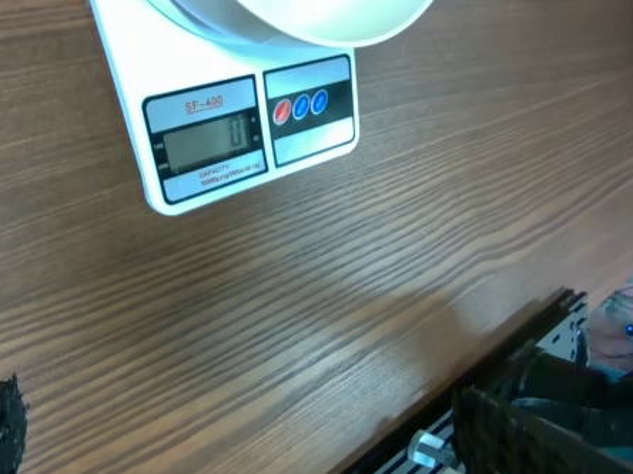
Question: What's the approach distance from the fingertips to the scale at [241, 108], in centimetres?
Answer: 18.9 cm.

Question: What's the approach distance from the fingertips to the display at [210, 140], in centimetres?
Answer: 17.6 cm.

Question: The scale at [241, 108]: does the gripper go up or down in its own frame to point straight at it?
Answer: Up.

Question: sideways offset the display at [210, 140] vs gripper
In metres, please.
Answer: Left by 0.021 m.

